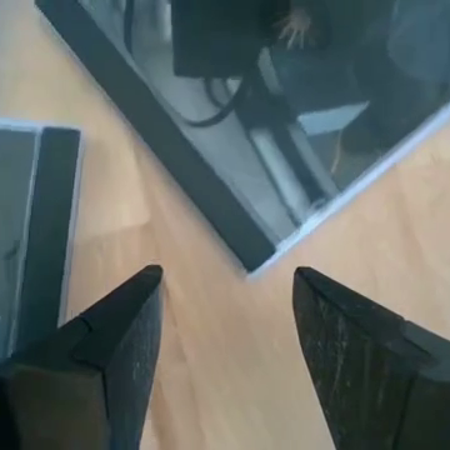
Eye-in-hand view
how much sideways and how much vertical for the gripper to target the dark case @ (x=291, y=119)
1.1 inches to the right / 1.6 inches up
How far into the scene is the dark case @ (x=291, y=119), counting from the camera?
6.0 inches
